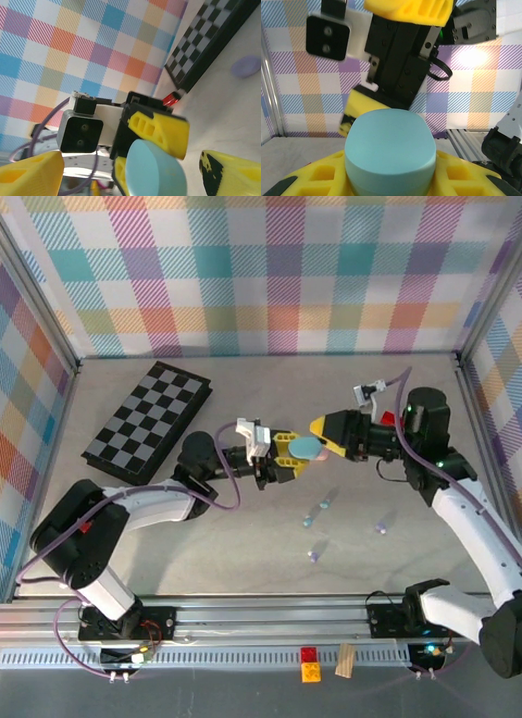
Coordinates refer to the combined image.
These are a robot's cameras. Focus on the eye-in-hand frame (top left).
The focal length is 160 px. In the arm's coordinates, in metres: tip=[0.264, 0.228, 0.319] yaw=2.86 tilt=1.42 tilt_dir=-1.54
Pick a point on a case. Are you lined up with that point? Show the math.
Case: at (155, 167)
Spot straight below the gripper: (156, 164)
Offset right in the picture ≈ 0.000 m
Offset up in the picture ≈ -0.002 m
Picture right, in the arm's axes = (cos(yaw), sin(yaw)) = (cos(2.86), sin(2.86)) = (-0.961, 0.278)
Picture up, in the arm's axes = (-sin(yaw), cos(yaw)) = (-0.278, -0.961)
Move = offset right * picture right + offset up * picture up = 0.000 * (-0.961, 0.278) + (-0.002) * (-0.278, -0.961) = (0.001, 0.002) m
Target = tip + move = (0.264, 0.228) + (0.001, 0.002) = (0.265, 0.230) m
Length of the move = sqrt(0.001^2 + 0.002^2) = 0.002 m
Lined up (within 0.02 m)? 0.002 < 0.02, so yes
